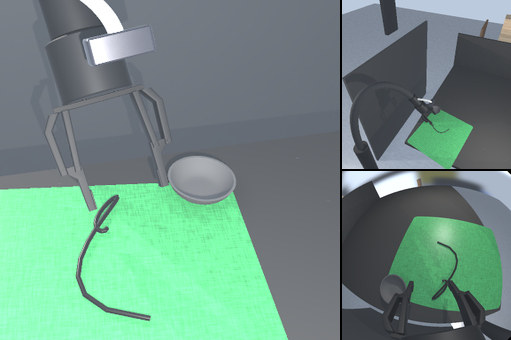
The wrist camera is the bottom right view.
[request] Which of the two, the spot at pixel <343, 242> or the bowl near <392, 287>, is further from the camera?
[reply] The spot at pixel <343, 242>.
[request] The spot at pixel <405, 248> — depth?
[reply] 23.6 centimetres.
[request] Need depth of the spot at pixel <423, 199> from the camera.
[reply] 41.0 centimetres.
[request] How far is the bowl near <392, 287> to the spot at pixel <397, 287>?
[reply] 1.6 centimetres.
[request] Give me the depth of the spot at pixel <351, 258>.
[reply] 25.8 centimetres.
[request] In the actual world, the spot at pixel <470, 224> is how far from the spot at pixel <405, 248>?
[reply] 28.0 centimetres.
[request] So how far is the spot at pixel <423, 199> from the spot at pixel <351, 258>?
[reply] 59.5 centimetres.
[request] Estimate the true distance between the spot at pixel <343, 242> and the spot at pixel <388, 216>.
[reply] 59.0 centimetres.
